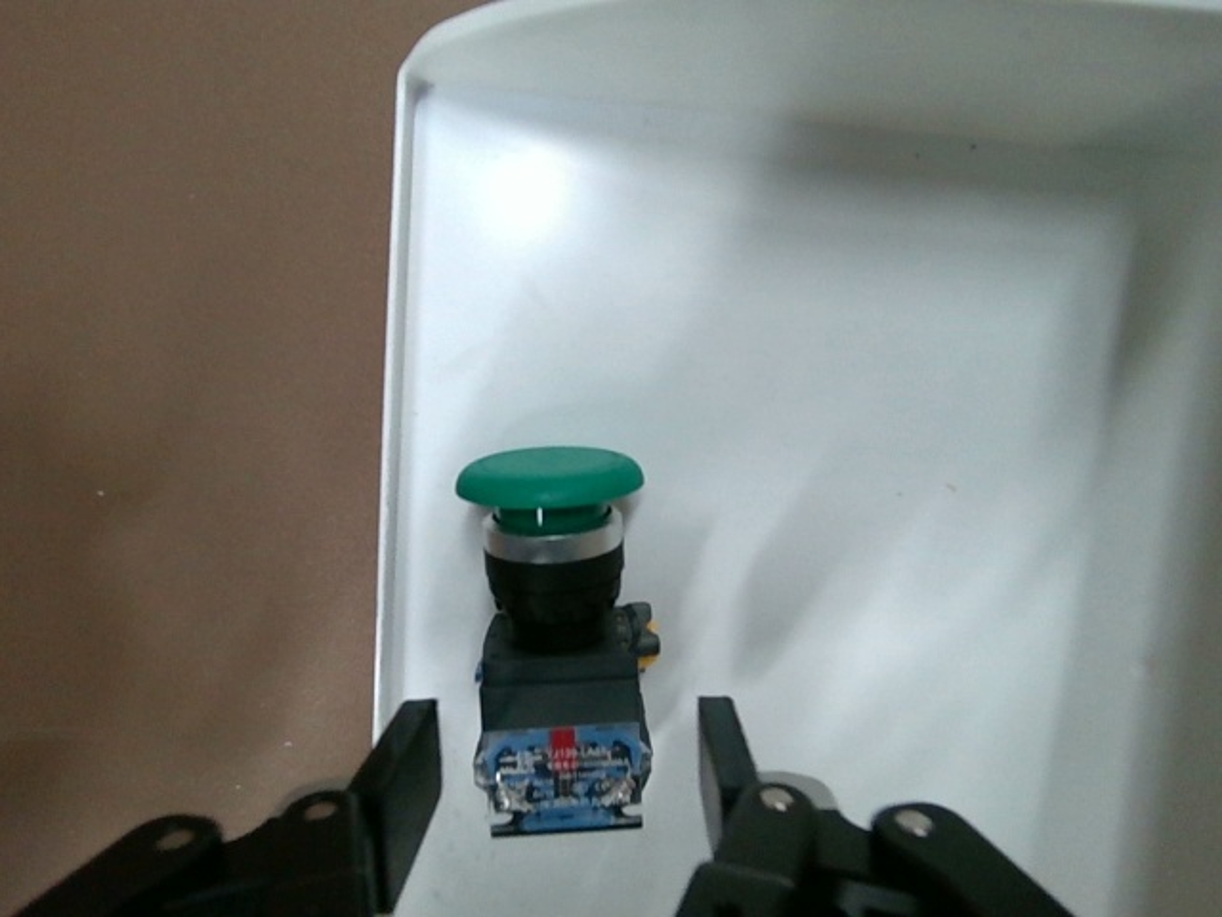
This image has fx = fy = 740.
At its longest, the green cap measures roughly 40 mm.
